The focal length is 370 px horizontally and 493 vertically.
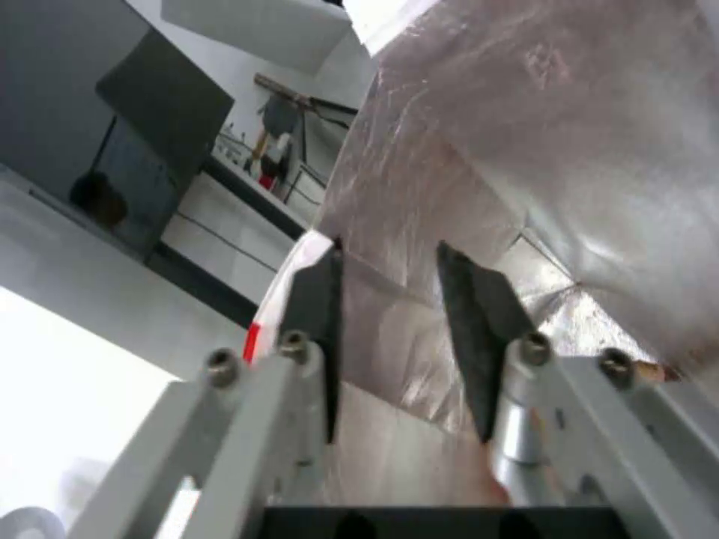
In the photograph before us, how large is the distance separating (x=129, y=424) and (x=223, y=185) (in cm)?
69.9

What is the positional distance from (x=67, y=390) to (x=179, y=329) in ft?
0.739

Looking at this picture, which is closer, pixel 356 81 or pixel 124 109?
pixel 124 109

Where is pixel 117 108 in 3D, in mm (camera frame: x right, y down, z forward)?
(-578, -288, 863)

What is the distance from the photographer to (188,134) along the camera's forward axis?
1.013 meters

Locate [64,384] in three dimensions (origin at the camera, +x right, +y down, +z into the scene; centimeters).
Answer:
(-60.5, 17.7, 73.9)

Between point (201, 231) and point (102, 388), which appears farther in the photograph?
point (201, 231)

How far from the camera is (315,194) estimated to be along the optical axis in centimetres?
195.0

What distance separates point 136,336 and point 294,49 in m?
1.251

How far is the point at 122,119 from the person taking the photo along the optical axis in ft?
2.786

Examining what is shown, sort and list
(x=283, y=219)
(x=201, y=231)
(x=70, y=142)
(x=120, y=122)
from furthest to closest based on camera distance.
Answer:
(x=283, y=219)
(x=201, y=231)
(x=120, y=122)
(x=70, y=142)

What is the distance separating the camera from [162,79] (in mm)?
1084

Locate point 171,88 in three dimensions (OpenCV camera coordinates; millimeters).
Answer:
(-569, -408, 1093)

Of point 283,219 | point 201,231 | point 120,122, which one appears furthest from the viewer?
point 283,219

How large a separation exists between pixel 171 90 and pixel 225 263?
41.8 cm

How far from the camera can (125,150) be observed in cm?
80.2

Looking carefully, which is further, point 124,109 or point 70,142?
point 124,109

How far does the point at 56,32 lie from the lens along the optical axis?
33.77 inches

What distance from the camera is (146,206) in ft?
2.466

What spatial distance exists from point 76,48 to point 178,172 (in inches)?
13.03

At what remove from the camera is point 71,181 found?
64.9cm

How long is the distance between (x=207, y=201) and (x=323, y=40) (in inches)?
30.48

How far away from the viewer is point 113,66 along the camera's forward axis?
0.944 metres
